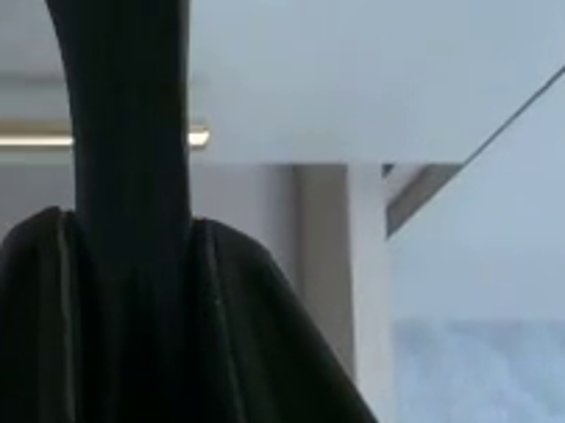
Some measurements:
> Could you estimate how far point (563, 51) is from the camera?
Its depth is about 39 centimeters.
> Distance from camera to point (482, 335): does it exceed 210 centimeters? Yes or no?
No
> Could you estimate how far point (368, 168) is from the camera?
The camera is 53 centimeters from point (368, 168).
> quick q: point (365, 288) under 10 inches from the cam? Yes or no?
No
